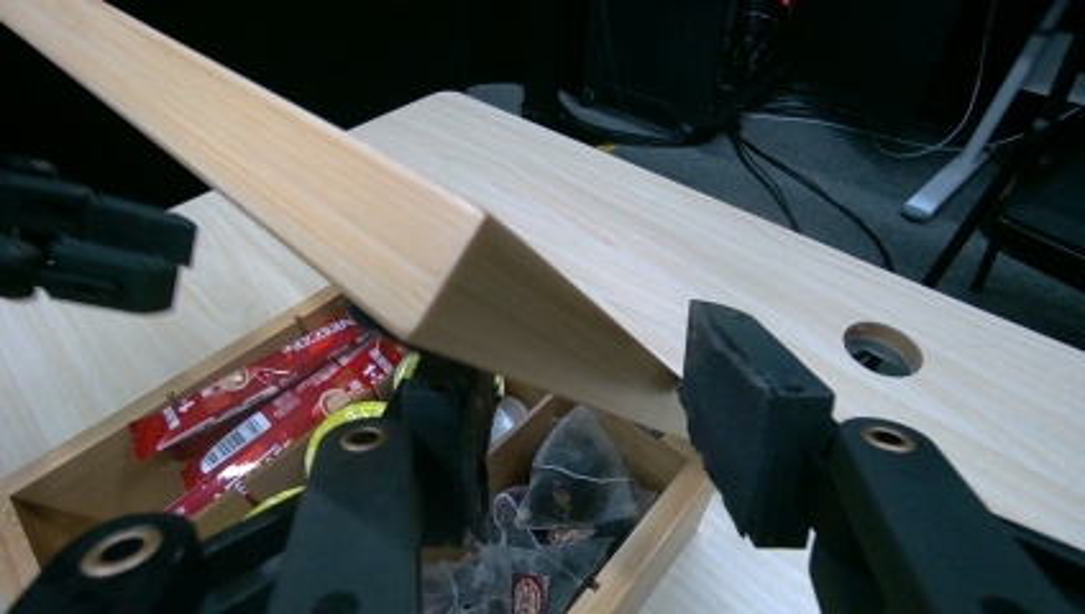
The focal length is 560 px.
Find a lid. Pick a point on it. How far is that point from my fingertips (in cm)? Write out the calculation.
Where the fingertips would meet: pixel (585, 339), depth ≈ 11.2 cm
Lid: pixel (385, 231), depth ≈ 5.2 cm
Ahead = object depth − fingertip depth = 5.2 − 11.2 = -6.0 cm
Right of the fingertips ≈ -2.3 cm
Down from the fingertips ≈ -1.3 cm
Distance = √(ahead² + right² + down²) = √((-6.0)² + (-2.3)² + (-1.3)²) = 6.6 cm
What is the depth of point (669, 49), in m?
1.639
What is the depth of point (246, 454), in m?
0.253
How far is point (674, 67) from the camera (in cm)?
166.3
